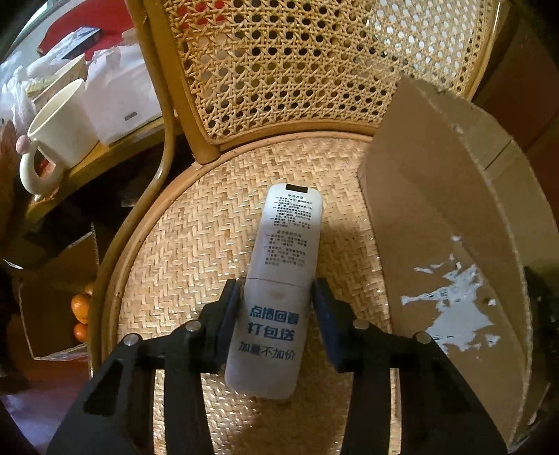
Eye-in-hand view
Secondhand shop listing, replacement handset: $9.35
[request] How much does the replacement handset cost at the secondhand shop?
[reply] The replacement handset costs $9.35.
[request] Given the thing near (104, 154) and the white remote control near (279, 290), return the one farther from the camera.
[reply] The thing near (104, 154).
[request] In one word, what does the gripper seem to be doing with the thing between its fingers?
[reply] Grasping
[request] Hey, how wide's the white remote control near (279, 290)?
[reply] ~1.4 inches.
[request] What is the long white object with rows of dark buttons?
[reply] It looks like a remote control.
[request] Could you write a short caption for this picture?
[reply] Black gripper fingers close in on a white remote control lying on a woven chair seat beside a cardboard box.
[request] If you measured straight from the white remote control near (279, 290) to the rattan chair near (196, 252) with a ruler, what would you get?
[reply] ~2.9 inches.
